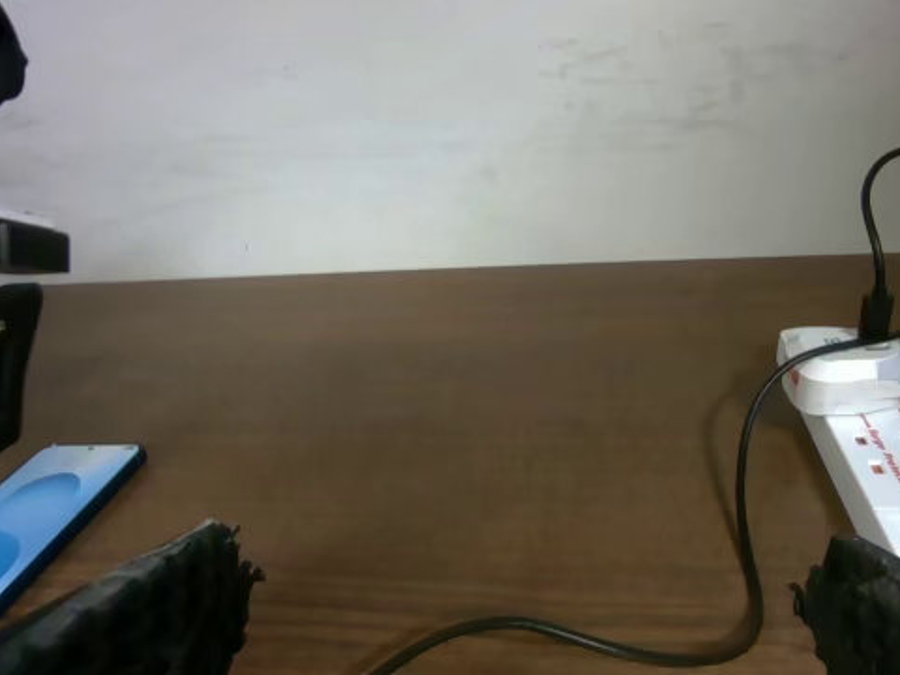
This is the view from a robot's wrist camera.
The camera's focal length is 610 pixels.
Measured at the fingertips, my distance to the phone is 0.373 meters.
